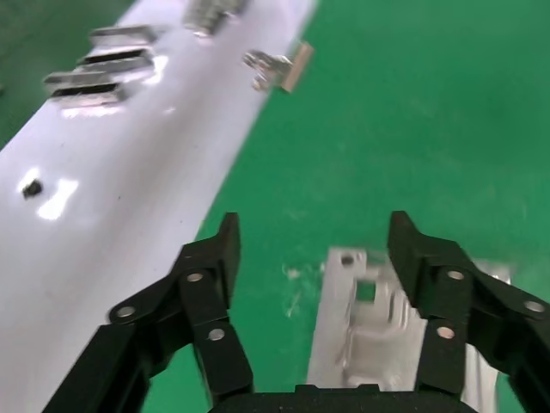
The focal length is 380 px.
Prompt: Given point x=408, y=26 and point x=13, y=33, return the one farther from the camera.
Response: point x=13, y=33

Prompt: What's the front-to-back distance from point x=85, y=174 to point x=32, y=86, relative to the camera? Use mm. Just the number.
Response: 1447

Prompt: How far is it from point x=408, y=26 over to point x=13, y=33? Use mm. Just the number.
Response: 2443

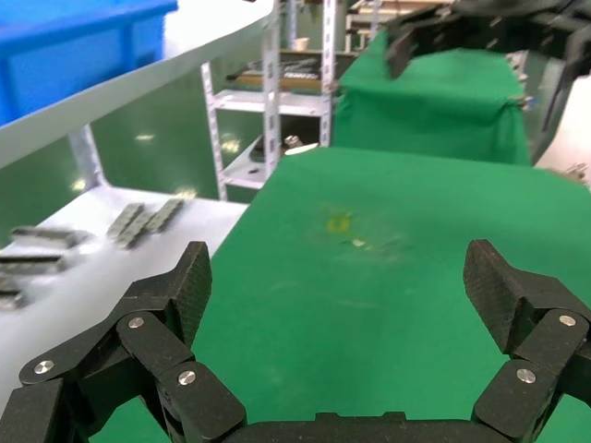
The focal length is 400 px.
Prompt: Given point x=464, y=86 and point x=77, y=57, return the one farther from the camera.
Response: point x=464, y=86

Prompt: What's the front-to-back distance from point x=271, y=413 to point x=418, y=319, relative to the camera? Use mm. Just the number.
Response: 89

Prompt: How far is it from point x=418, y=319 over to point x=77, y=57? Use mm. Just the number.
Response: 432

